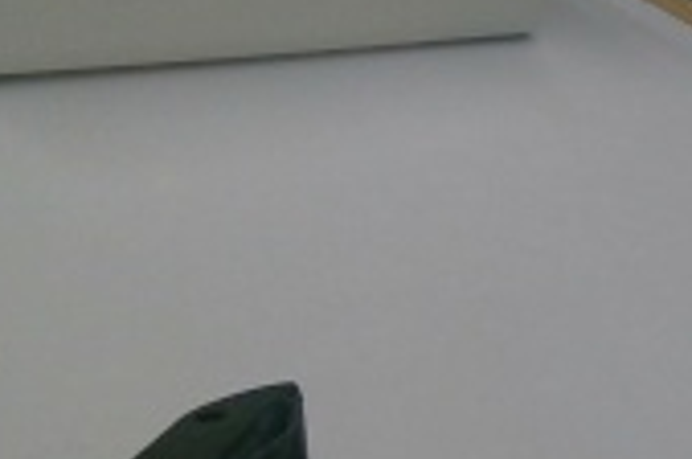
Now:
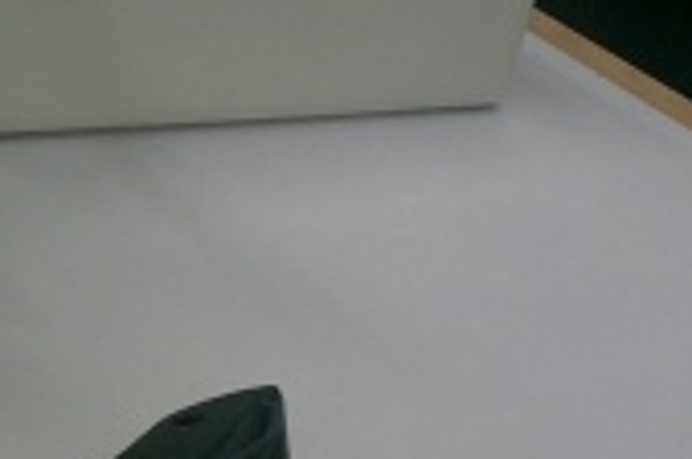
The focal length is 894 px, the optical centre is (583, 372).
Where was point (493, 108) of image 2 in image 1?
[527, 38]
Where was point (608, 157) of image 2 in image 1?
[656, 89]
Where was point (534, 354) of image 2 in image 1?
[578, 313]
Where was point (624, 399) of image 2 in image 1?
[682, 363]
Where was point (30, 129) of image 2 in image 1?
[13, 72]
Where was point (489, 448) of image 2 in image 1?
[528, 426]
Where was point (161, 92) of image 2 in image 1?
[157, 26]
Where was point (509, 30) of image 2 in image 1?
out of view
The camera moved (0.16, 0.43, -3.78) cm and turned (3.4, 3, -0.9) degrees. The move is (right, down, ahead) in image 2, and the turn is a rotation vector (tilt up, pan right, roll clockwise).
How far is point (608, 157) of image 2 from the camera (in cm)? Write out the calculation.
Same point in image 1: (656, 89)
Lens distortion: small
Without the rotation = (656, 89) rotated by (-3.4, -3, 0.9) degrees = (612, 148)
Shift in y = 148 - 157 = -9 px, too small to triangulate
Depth by eye ~ 46.3 cm
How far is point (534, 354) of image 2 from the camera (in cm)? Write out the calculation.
Same point in image 1: (578, 313)
Lens distortion: small
Without the rotation = (578, 313) rotated by (-3.4, -3, 0.9) degrees = (532, 366)
Shift in y = 366 - 354 = 12 px
Pixels from centre = 366 - 372 = -6 px
Depth = (focal length * move down - pixels from centre * move ahead) / shift = (894 * 0.43 - (-6) * (-3.78)) / 12 = (384.42 - 22.68) / 12 = 361.74 / 12 = 30.1 cm
